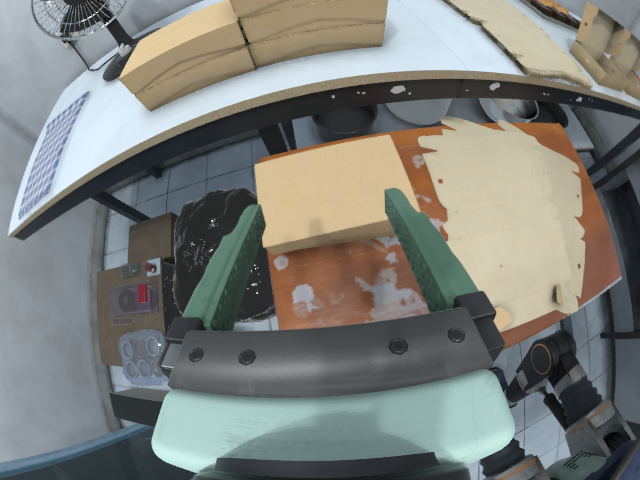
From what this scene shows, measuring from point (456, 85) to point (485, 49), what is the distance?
115 mm

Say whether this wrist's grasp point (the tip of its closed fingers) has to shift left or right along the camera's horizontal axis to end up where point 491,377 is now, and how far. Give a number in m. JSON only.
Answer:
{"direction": "right", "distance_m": 0.035}

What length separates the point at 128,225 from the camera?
3.817 ft

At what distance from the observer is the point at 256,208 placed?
0.522ft

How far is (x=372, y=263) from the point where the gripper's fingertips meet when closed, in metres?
0.220

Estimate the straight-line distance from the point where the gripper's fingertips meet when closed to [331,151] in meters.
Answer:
0.182

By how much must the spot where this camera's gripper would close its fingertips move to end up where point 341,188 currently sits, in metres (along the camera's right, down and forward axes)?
(0.024, -0.041, 0.137)

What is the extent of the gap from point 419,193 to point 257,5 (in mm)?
360

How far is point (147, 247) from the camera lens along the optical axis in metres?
0.877

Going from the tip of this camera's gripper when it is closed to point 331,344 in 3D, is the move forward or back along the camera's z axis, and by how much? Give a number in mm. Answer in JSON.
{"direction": "back", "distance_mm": 109}

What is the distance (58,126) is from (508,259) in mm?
1113

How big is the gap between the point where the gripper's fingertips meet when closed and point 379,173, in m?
0.167

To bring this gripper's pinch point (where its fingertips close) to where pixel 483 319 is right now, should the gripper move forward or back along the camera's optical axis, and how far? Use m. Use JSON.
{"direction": "back", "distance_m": 0.100}

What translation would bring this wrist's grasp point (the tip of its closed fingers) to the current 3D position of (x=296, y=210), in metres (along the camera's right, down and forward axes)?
(-0.030, -0.014, 0.135)

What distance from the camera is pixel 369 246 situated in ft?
1.225

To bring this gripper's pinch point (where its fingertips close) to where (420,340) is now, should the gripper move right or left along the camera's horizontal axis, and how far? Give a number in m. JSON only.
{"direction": "right", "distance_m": 0.022}

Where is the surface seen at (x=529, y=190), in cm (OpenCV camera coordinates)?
(39.7, -9.4, 36.4)

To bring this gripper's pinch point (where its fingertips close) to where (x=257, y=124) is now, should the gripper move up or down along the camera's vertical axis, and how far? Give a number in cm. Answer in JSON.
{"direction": "up", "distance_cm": 14.7}

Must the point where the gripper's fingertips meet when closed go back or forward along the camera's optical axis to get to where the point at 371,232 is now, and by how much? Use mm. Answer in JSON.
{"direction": "forward", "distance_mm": 165}

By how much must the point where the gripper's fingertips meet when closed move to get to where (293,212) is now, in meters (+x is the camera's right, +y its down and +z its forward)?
(-0.034, -0.011, 0.135)
